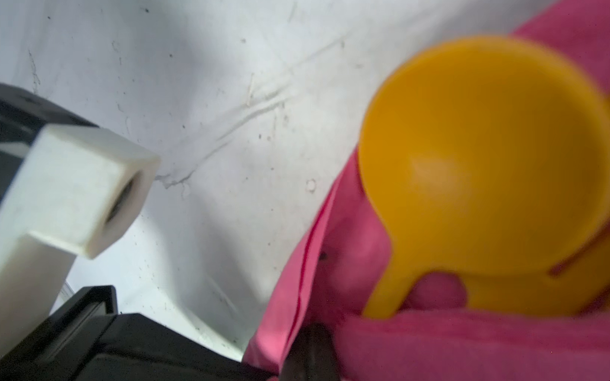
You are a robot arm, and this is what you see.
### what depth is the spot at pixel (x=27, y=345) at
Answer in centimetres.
8.8 centimetres

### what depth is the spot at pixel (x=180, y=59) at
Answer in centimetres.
10.3 centimetres

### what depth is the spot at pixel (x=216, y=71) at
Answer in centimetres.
9.3 centimetres

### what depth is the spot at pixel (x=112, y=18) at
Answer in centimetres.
12.5 centimetres

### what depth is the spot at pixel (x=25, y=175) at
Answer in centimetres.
6.1 centimetres

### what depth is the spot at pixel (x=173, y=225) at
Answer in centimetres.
14.4 centimetres

